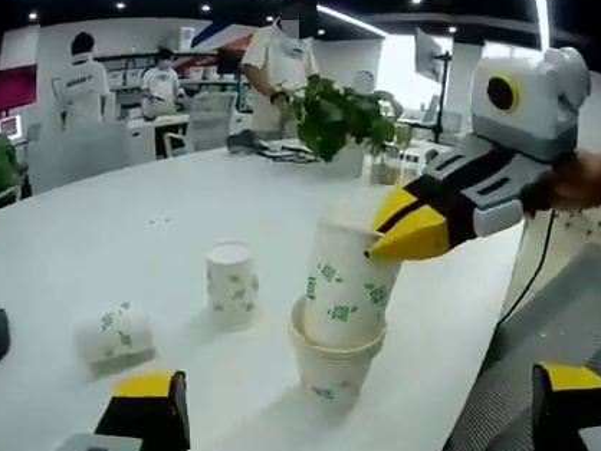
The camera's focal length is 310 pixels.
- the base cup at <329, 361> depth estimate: 206 mm
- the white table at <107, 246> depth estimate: 491 mm
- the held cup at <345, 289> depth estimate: 191 mm
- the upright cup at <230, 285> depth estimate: 315 mm
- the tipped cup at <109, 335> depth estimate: 245 mm
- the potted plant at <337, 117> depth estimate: 803 mm
